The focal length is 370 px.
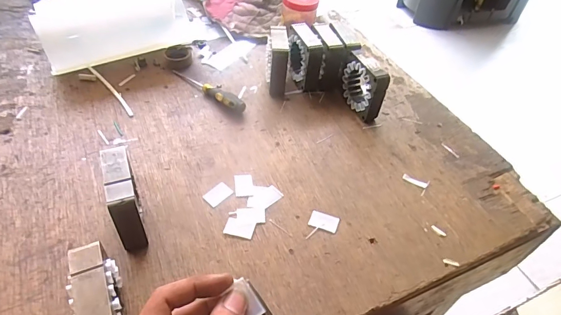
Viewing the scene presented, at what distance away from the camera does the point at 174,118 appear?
503 mm

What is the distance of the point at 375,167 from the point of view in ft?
1.55

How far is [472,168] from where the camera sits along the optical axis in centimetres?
48.2

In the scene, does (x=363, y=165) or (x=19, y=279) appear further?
(x=363, y=165)

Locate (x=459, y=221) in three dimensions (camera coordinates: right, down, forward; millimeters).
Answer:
(202, 73, 423)

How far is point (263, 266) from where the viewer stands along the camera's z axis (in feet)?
1.21

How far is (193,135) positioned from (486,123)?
1.67 meters

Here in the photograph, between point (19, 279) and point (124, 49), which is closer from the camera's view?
point (19, 279)

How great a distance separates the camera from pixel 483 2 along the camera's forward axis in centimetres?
234.1

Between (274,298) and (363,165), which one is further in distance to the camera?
(363,165)

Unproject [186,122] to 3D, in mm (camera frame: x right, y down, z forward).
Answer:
(-125, -46, 499)

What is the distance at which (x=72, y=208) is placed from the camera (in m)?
0.40

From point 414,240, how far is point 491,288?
968 millimetres

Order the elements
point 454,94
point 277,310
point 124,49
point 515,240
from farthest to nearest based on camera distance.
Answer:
point 454,94, point 124,49, point 515,240, point 277,310

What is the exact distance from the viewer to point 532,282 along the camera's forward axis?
3.605ft

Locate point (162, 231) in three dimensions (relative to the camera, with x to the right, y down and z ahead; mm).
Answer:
(-121, 76, 385)

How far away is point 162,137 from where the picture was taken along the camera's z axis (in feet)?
1.56

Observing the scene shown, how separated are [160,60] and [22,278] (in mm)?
369

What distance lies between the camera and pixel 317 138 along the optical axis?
0.50m

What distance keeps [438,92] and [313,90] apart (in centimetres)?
165.7

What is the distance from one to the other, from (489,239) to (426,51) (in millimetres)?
1817

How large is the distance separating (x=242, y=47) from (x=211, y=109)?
0.541 feet

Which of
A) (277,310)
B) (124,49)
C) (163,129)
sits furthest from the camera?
(124,49)
